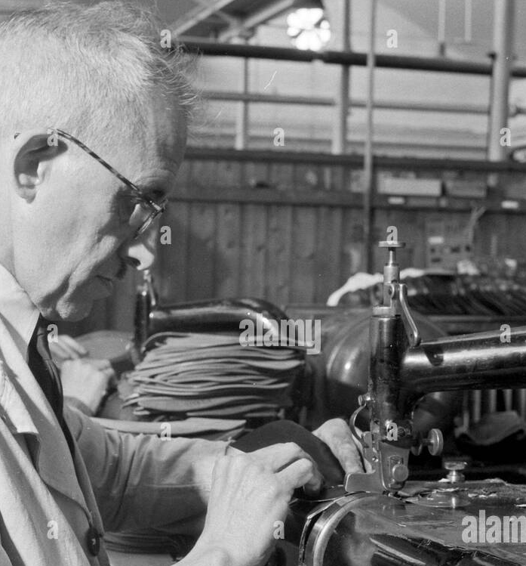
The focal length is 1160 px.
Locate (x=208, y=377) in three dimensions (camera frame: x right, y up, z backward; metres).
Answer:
(-0.10, -0.18, -2.15)

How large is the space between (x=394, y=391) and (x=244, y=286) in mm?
4801

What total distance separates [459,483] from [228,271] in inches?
189

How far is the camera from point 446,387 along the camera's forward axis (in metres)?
1.42

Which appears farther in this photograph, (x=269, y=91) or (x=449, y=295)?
(x=269, y=91)

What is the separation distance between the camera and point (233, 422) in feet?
6.98

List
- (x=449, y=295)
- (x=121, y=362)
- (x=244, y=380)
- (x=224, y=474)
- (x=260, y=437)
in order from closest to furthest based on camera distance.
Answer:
(x=224, y=474), (x=260, y=437), (x=244, y=380), (x=121, y=362), (x=449, y=295)

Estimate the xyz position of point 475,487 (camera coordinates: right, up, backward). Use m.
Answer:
(0.26, -0.25, -1.41)

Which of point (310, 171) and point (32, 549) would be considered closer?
point (32, 549)

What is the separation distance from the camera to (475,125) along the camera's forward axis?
1810cm

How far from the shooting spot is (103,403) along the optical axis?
8.04 feet

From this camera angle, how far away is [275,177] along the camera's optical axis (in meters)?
6.41

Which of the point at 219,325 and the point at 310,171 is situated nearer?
the point at 219,325

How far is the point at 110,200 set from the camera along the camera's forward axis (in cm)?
126

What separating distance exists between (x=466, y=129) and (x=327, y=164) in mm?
11803

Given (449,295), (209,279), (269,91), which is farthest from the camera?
(269,91)

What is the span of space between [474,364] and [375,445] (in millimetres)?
162

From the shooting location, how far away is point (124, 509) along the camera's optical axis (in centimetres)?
170

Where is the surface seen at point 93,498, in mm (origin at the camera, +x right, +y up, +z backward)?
(-202, -255, -1369)

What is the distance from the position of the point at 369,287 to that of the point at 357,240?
222cm

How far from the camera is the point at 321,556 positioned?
1.29 meters

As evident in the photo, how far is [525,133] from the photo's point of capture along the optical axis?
53.7 ft

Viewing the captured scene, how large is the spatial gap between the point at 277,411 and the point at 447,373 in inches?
33.1
